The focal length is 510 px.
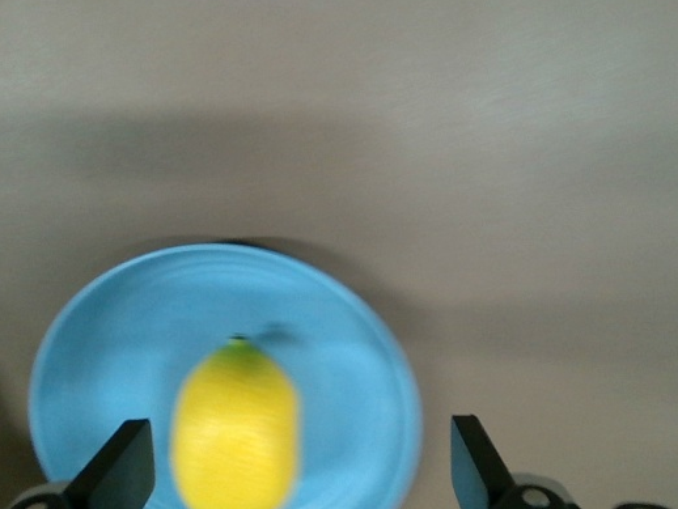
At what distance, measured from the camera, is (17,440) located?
29.7 centimetres

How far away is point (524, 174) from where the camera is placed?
254 mm

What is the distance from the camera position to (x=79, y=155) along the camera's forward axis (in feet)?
0.833

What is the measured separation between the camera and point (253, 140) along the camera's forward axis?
251 mm

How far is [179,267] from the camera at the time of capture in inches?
9.78

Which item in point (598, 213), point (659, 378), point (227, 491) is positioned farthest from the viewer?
point (659, 378)

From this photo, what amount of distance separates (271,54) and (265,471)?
0.640 ft

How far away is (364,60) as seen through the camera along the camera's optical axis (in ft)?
0.789

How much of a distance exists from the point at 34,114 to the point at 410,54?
0.619ft

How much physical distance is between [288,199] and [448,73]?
0.100 meters

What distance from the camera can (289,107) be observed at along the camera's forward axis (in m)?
0.247

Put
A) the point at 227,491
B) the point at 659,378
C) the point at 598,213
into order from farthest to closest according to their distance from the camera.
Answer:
1. the point at 659,378
2. the point at 598,213
3. the point at 227,491

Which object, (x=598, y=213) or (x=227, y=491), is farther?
(x=598, y=213)

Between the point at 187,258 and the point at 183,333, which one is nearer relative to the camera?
the point at 187,258

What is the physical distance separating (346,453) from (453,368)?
0.249 feet

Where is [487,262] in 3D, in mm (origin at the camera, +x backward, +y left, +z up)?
(-266, -78, -4)

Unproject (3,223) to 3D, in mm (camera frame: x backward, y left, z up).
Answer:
(-263, 177, 17)

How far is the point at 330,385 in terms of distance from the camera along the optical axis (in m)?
0.275

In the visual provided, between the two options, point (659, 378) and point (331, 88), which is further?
point (659, 378)

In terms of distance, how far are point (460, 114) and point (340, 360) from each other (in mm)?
140

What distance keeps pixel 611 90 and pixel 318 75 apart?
0.143 metres

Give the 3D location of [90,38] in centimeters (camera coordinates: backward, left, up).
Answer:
(-24.0, 12.0, 10.5)

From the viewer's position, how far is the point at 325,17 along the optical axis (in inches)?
9.28
